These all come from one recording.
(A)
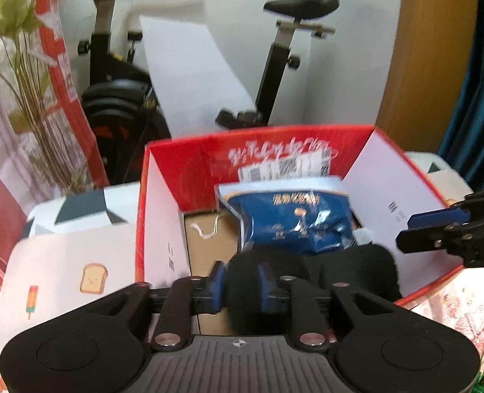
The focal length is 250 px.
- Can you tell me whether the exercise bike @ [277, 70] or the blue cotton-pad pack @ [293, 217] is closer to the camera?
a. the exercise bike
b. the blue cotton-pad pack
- b
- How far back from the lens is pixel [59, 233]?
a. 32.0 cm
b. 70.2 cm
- a
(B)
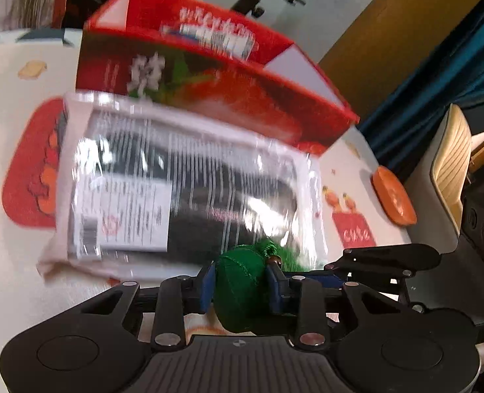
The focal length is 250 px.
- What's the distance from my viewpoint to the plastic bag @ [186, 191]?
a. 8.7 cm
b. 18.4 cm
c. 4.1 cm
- b
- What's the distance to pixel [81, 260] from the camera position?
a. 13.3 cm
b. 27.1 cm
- a
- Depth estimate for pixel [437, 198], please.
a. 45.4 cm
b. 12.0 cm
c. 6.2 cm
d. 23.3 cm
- a
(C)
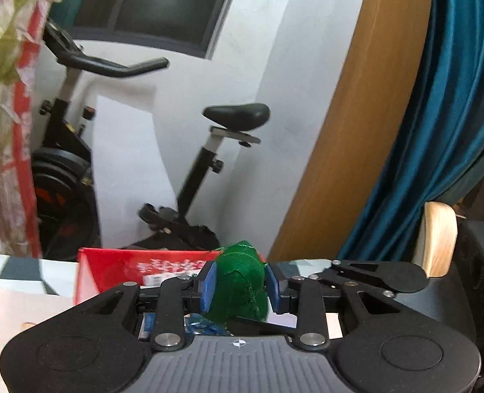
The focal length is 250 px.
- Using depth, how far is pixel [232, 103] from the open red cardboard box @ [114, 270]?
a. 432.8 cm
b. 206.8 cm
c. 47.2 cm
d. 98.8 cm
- d
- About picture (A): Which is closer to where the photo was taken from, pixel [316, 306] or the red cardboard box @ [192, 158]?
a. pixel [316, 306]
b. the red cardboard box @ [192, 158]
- a
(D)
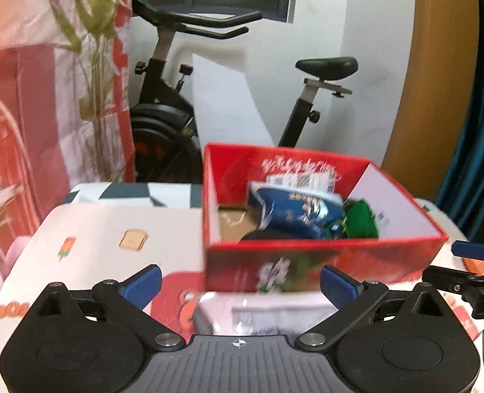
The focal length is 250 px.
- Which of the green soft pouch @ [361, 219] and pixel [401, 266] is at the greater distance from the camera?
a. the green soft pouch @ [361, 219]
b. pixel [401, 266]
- a
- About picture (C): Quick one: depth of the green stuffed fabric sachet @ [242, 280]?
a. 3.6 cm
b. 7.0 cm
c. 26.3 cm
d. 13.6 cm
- d
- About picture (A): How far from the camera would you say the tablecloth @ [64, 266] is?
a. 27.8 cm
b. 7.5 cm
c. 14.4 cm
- a
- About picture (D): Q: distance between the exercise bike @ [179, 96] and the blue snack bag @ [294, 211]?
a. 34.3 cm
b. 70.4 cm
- b
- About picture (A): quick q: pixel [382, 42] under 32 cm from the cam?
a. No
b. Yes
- a
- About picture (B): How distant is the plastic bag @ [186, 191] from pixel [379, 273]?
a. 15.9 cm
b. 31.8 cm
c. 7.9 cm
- a
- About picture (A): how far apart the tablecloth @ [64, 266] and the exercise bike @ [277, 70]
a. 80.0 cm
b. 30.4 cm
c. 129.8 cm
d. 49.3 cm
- a
